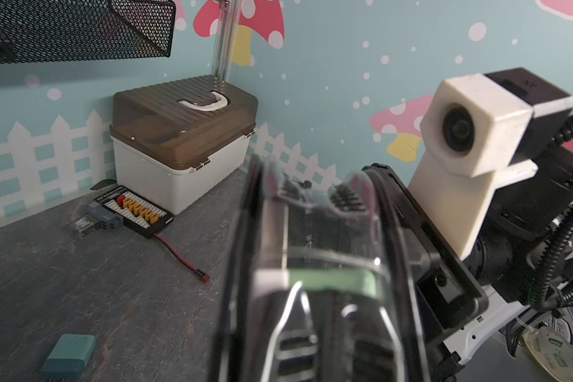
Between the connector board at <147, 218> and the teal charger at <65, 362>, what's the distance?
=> roughly 10.6 in
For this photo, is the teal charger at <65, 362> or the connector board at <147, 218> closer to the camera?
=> the teal charger
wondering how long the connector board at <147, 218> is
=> roughly 5.8 in
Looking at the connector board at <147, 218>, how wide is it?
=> roughly 2.7 in
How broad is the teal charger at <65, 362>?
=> roughly 1.9 in
